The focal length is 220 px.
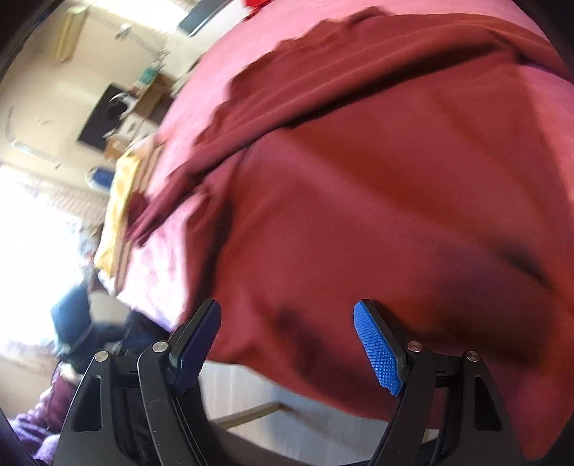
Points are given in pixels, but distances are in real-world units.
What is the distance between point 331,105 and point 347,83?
0.03m

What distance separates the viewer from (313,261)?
150mm

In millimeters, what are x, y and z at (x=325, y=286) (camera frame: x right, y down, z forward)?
(24, 27, 140)

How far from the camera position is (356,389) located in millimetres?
110

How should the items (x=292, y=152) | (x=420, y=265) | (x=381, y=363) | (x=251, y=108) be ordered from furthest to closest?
(x=251, y=108) → (x=292, y=152) → (x=420, y=265) → (x=381, y=363)

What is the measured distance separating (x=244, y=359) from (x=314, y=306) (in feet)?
0.27

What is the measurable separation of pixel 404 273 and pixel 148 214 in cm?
43.3

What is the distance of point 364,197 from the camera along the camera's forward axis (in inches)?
5.20

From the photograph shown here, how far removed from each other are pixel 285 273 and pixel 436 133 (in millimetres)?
149

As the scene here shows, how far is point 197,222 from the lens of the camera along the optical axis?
9.02 inches

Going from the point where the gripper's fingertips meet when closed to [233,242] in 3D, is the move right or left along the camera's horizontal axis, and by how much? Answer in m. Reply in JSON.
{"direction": "left", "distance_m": 0.053}

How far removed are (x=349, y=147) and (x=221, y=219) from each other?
0.15 m

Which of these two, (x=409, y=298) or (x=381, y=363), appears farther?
(x=409, y=298)

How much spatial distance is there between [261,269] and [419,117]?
17.1 cm

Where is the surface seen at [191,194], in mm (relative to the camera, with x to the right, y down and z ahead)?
(-139, -71, 295)

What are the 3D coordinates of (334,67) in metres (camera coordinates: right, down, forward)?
(0.048, -0.182, 0.171)

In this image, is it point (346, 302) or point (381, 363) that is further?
point (346, 302)

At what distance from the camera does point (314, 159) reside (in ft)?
0.54

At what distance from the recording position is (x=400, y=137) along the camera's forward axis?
0.417 ft

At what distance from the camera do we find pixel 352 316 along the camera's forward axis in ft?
0.41

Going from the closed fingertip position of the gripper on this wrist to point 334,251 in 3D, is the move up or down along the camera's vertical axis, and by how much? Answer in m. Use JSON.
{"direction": "up", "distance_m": 0.031}

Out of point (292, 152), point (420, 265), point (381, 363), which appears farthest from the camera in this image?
point (292, 152)

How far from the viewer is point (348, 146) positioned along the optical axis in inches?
6.00

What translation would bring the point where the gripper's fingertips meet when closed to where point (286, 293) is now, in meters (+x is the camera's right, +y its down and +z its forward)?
(-0.002, -0.001, 0.026)

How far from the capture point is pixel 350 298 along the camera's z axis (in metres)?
0.13

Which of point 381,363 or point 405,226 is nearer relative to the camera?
point 381,363

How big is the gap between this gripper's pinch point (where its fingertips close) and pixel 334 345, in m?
0.04
